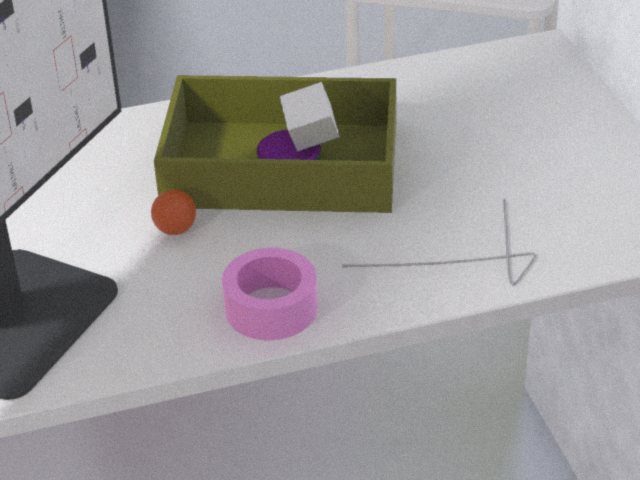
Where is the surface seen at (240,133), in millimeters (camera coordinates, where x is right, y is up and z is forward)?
(-109, 147, 1948)

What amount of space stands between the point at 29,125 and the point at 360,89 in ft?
1.696

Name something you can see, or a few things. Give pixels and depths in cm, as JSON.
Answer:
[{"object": "box", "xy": [309, 116], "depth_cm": 182.2}]

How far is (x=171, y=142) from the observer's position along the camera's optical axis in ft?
6.091

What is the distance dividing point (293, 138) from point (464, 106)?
11.45 inches

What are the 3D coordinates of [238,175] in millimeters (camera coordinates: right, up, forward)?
(-103, 81, 1785)

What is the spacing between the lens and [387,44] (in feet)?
11.193

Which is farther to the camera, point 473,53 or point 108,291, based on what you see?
point 473,53

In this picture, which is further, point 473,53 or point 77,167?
point 473,53

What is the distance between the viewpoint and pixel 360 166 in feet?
5.784

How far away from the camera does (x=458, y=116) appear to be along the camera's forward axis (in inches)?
77.59

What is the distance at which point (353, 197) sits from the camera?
1.795m

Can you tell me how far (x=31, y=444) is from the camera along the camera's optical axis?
256.6 cm

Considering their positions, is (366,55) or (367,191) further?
(366,55)

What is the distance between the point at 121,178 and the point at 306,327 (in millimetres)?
390

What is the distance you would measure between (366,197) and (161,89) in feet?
5.791

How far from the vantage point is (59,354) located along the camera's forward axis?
5.275 ft

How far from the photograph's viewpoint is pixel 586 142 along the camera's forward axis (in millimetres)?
1914
